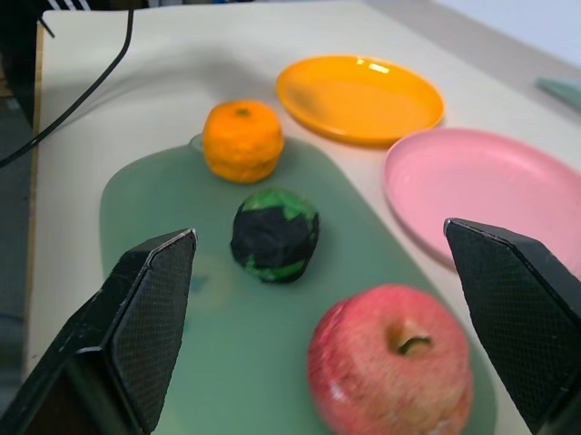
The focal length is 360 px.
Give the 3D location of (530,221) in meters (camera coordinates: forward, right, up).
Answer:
(0.296, 0.204, -0.004)

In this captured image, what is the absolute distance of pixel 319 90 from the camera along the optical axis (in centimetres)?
44.8

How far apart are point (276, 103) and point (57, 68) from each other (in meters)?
0.28

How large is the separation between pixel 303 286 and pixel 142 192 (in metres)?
0.16

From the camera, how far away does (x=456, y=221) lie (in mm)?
95

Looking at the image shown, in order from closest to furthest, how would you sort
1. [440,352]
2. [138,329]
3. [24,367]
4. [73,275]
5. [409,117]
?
[138,329] < [440,352] < [24,367] < [73,275] < [409,117]

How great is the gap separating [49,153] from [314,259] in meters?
0.27

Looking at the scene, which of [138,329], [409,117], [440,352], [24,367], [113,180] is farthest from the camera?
[409,117]

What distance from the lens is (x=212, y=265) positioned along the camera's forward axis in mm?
252

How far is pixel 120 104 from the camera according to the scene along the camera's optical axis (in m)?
0.39

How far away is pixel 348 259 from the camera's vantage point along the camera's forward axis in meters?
0.26

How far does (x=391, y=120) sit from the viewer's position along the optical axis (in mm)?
404

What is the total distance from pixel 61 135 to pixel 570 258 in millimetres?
456

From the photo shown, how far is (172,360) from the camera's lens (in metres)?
0.08

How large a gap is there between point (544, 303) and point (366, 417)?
4.00 inches

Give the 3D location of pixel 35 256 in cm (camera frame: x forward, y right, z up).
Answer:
(25.2, -17.8, -2.8)

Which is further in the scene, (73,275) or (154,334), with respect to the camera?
(73,275)

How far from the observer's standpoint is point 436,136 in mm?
369

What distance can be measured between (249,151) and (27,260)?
177mm

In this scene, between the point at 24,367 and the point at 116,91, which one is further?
the point at 116,91

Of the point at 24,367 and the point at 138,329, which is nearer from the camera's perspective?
the point at 138,329

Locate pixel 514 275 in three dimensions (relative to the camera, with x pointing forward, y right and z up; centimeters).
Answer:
(7.1, 4.6, -1.2)

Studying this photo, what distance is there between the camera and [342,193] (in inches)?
12.31
